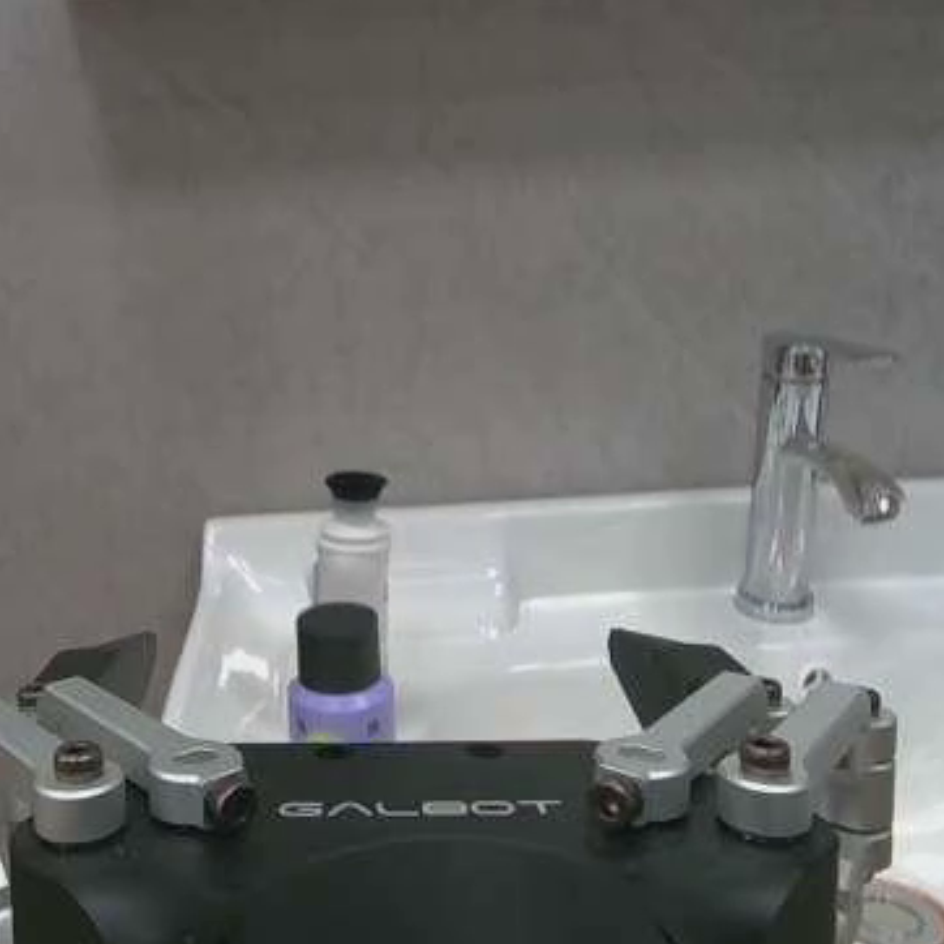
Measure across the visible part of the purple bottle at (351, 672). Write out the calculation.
True size: about 3.4 cm
Edges: (298, 672), (382, 672)
Apparent size = 382 - 298 = 84 px
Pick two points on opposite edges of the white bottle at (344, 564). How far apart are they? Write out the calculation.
True size: about 3.6 cm
Edges: (317, 563), (387, 566)
Apparent size = sqrt((387 - 317)^2 + (566 - 563)^2) = 70 px
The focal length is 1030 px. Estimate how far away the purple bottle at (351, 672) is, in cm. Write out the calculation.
Depth = focal length * true size / apparent size = 1030 * 3.4 / 84 = 41.7 cm
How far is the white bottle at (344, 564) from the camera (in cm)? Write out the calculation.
Depth = focal length * true size / apparent size = 1030 * 3.6 / 70 = 53.0 cm
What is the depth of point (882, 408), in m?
0.75
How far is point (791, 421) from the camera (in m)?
0.65
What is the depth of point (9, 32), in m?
0.68
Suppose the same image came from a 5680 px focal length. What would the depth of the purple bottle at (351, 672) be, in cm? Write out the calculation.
Depth = focal length * true size / apparent size = 5680 * 3.4 / 84 = 229.9 cm
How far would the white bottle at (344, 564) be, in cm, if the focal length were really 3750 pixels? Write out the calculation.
Depth = focal length * true size / apparent size = 3750 * 3.6 / 70 = 192.9 cm
